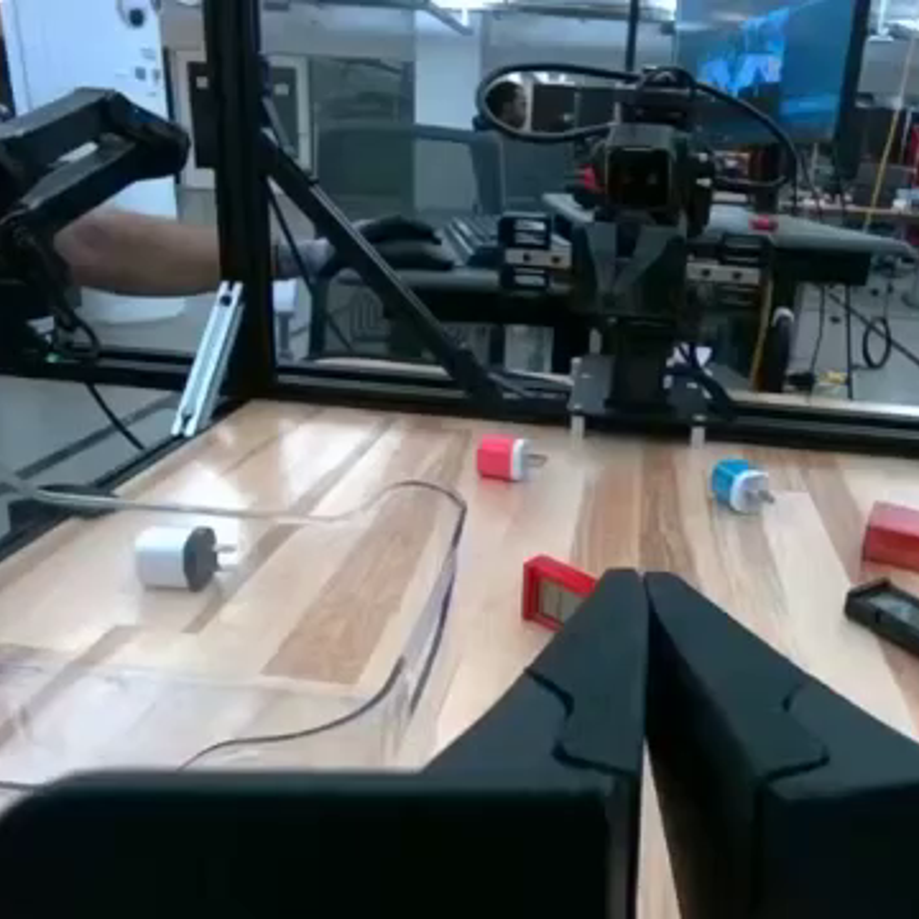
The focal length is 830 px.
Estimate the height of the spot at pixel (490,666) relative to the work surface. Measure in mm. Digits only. 0
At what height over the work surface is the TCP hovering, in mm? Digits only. 198
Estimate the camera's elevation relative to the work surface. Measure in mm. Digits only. 256
